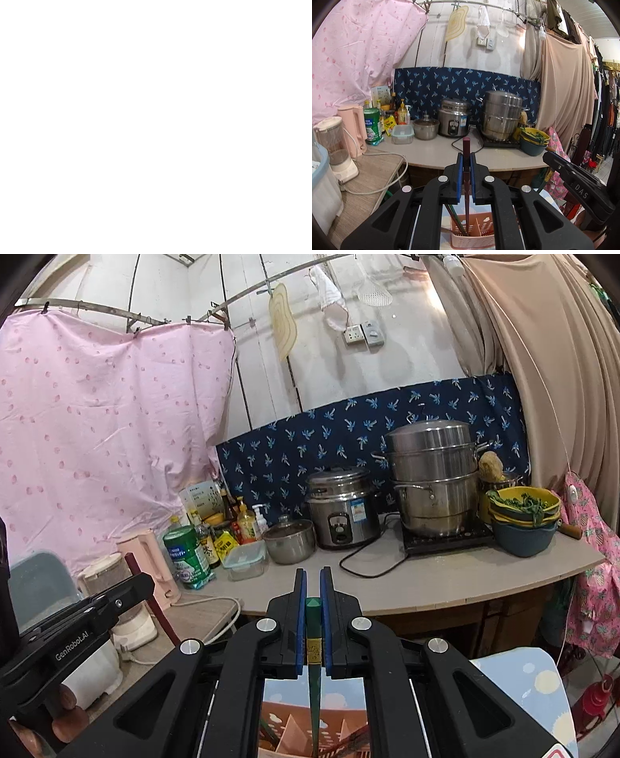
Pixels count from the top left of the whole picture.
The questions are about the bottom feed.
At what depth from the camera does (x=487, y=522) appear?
0.66m

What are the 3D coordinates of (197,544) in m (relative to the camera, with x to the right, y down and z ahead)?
(-0.393, 0.132, 0.791)

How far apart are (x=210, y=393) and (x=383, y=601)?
115.3 centimetres

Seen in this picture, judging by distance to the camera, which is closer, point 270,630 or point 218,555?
point 270,630

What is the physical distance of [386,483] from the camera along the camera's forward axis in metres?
1.01

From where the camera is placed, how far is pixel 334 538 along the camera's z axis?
819 mm

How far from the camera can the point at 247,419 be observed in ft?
4.00

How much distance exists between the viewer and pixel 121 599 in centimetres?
11.9

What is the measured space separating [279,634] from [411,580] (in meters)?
0.57

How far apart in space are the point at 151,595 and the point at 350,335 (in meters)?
1.19

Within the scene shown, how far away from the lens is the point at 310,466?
3.563 ft

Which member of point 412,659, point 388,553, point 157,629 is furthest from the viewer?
point 388,553

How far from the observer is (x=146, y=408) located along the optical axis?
80.6 centimetres

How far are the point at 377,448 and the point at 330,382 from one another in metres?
0.40

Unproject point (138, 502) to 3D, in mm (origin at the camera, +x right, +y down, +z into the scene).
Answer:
(-617, -16, 733)

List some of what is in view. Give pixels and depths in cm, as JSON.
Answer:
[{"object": "green chopstick", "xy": [314, 650], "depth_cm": 10.0}]

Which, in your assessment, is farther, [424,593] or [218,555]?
[218,555]

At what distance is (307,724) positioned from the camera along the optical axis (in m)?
0.20
